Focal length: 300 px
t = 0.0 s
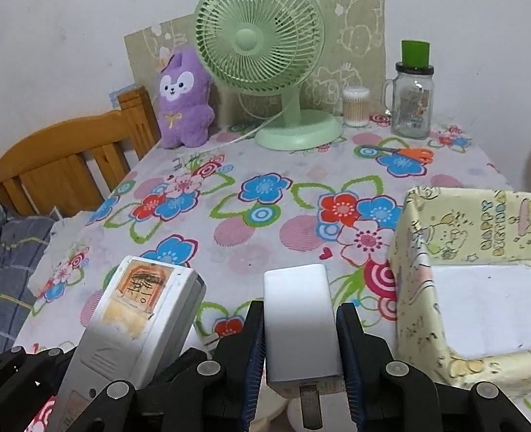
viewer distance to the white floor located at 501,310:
21 cm
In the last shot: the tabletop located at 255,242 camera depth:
35 cm
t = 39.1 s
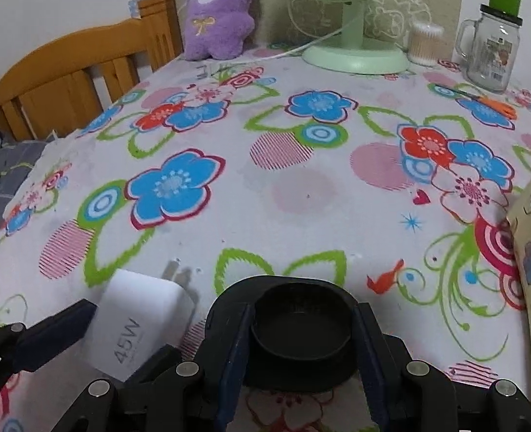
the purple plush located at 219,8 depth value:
42 cm
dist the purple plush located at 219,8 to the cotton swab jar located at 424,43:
35 cm
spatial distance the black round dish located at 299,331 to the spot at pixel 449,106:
34 cm
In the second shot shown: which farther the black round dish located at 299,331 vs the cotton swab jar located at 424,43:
the cotton swab jar
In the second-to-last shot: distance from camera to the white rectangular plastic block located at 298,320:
10 cm
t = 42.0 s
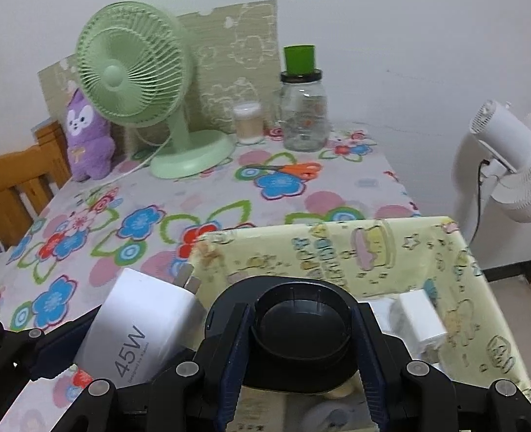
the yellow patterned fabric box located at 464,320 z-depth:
16 cm
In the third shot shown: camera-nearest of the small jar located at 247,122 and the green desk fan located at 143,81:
the green desk fan
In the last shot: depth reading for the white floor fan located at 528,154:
43 cm
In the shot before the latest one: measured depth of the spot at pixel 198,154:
27 cm
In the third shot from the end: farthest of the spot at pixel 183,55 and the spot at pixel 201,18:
the spot at pixel 183,55
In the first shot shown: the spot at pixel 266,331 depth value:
10 cm
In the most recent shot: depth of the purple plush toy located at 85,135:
55 cm
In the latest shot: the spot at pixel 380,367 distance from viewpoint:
7 cm
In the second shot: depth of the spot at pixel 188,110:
34 cm
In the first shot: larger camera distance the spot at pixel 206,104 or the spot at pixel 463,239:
the spot at pixel 206,104
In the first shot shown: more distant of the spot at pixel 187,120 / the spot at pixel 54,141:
the spot at pixel 54,141
